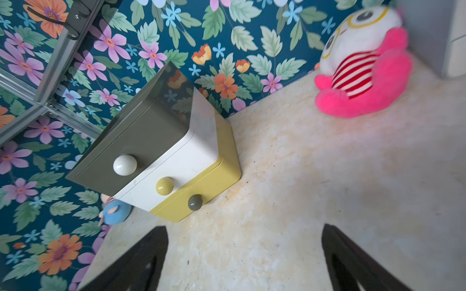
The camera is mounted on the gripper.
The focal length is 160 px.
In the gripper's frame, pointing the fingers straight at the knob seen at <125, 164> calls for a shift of 16.8 centimetres left and 4.4 centimetres down.
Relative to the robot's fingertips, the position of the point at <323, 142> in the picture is higher.
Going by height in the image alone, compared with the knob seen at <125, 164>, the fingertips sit lower.
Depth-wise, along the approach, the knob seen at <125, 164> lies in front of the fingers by 13.3 centimetres.
